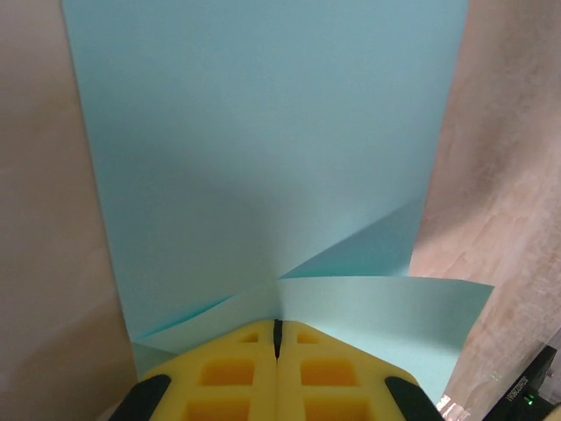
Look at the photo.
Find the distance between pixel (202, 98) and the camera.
0.061m.
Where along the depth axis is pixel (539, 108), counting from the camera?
0.152m.
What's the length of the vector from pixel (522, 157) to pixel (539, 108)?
0.022m.
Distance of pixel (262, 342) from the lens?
0.077m.
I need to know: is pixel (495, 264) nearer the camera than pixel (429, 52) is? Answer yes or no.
No.
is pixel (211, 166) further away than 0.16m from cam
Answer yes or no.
No.
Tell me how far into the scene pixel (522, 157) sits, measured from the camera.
0.160m.
